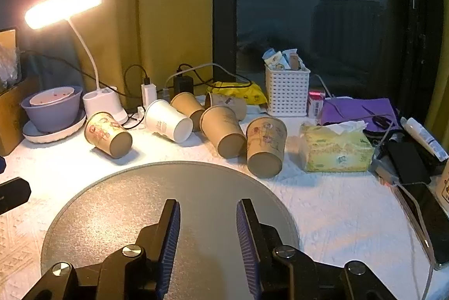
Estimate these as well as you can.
Q: Trimming one side off the image so that the purple bowl seen at [53, 117] stays in, which side goes, the right or left? Format: JSON
A: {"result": "right"}
Q: For a narrow frame that holds only half the photo, right or left, which half should go in so the brown paper cup seen at [103, 133] is excluded? Format: JSON
A: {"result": "right"}
Q: Shove the tan paper cup seen at [218, 122] away from the brown paper cup seen at [103, 133]: does it go right or left in this picture? Format: JSON
A: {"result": "right"}
Q: When the purple bowl seen at [53, 117] is dragged toward the photo's centre, which side of it trails, left or right? Format: JSON
A: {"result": "left"}
